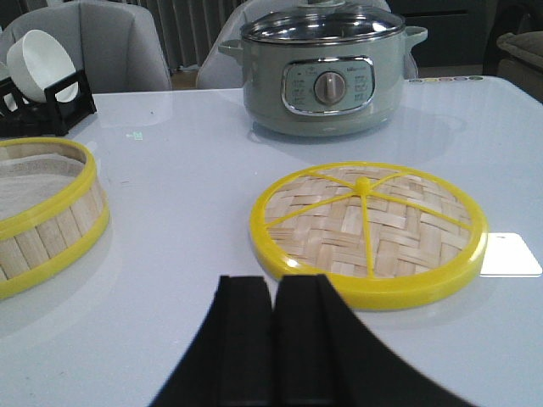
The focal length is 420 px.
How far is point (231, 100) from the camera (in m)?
0.787
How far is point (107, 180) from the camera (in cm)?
53.8
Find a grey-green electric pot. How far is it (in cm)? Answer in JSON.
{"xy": [321, 63], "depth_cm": 52.1}
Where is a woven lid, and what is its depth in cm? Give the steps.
Position in the image: (394, 235)
Opposite edges: (251, 226), (485, 245)
Apparent size = sqrt((485 - 251)**2 + (245 - 226)**2) = 235 px
Actual size ~ 20.2 cm
Distance = focal length * actual size / apparent size = 420 * 20.2 / 235 = 36.1 cm
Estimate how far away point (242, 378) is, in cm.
7.7
